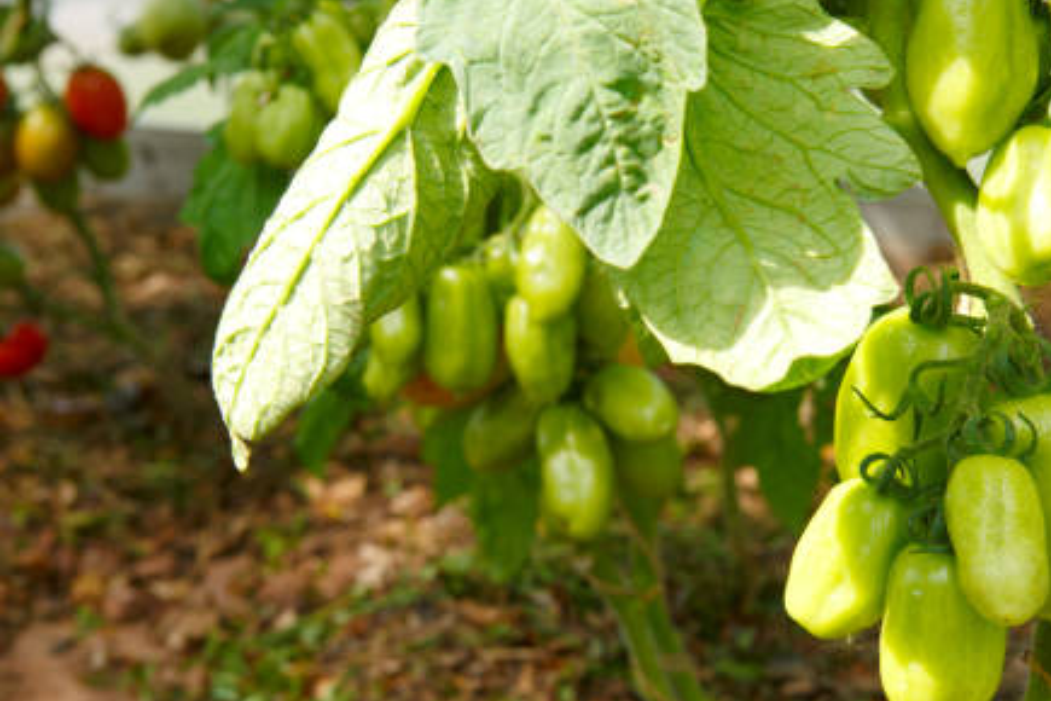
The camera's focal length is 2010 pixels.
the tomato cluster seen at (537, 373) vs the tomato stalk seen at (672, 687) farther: tomato stalk
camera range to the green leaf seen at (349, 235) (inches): 24.2
